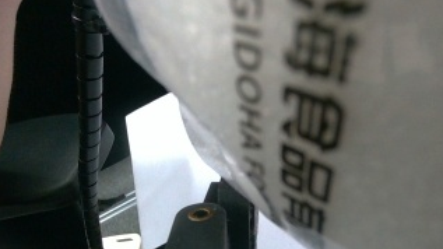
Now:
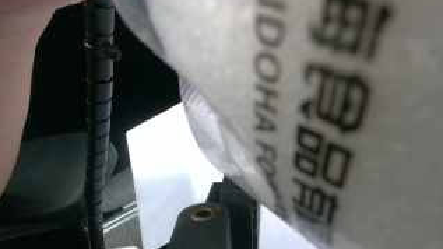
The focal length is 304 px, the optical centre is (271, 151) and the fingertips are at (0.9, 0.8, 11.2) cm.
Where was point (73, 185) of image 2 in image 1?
[66, 166]
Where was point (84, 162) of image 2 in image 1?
[77, 143]
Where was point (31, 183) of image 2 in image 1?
[22, 164]
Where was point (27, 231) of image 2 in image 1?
[18, 212]
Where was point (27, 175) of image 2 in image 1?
[18, 155]
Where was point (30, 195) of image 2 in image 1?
[21, 175]
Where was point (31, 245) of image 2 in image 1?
[26, 227]
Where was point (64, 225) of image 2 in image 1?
[58, 207]
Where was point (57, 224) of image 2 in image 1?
[51, 205]
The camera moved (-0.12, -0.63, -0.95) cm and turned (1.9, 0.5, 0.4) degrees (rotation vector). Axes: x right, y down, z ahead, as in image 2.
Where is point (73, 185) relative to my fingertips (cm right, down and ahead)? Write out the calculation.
Same point in image 1: (66, 166)
Lens distortion: small
With the camera's turn undone = (66, 166) rotated by (-1.9, -0.5, -0.4) degrees = (62, 178)
Disparity in x = 62 − 73 = -11 px
Pixels from centre = 62 − 271 = -209 px
Depth = (focal length × move right − pixels from centre × move ahead) / disparity = (304 × (-0.12) − (-209) × (-0.95)) / (-11) = (-36.48 − 198.55) / (-11) = -235.03 / (-11) = 21.4 cm
Right of the camera = (x − centre x) × depth / focal length = (73 − 271) × 21.4 / 304 = -13.9 cm
Down from the camera = (y − centre y) × depth / focal length = (185 − 151) × 21.4 / 304 = 2.4 cm
Offset = (right, down, depth) − fingertips = (-13.9, 2.4, 21.4) − (0.9, 0.8, 11.2) = (-14.8, 1.6, 10.2) cm
Between the fingers? no
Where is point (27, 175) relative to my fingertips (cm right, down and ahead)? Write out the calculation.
Same point in image 1: (18, 155)
Lens distortion: small, but there's too little parallax to triangulate reliably
Depth ≈ 21.9 cm
Right of the camera ≈ -17.8 cm
Down from the camera ≈ 1.7 cm
Offset = (right, down, depth) − fingertips = (-17.8, 1.7, 21.9) − (0.9, 0.8, 11.2) = (-18.7, 0.9, 10.7) cm
Between the fingers? no
